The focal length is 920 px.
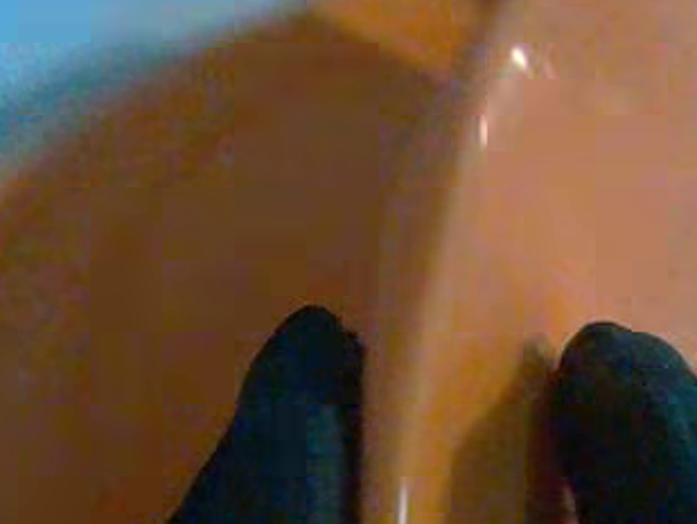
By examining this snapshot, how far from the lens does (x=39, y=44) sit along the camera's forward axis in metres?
0.185

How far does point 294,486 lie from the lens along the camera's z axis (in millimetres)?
67

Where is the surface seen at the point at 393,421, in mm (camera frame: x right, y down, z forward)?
(4, 14, 77)

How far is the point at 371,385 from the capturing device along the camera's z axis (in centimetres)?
8.0

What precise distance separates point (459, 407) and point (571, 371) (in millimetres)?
13

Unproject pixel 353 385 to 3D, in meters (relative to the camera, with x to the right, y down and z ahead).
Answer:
(0.000, 0.011, 0.079)

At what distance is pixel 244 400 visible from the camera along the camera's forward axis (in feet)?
0.250

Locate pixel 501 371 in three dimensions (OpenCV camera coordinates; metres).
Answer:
(0.015, 0.011, 0.091)

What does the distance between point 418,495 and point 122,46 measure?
139 mm

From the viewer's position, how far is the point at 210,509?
6.6 centimetres

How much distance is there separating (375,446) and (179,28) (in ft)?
0.460

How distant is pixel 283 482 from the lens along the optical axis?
67mm

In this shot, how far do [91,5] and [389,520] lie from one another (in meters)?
0.153

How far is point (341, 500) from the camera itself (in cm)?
6.8

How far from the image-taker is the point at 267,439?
70 millimetres

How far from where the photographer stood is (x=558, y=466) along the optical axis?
0.089m
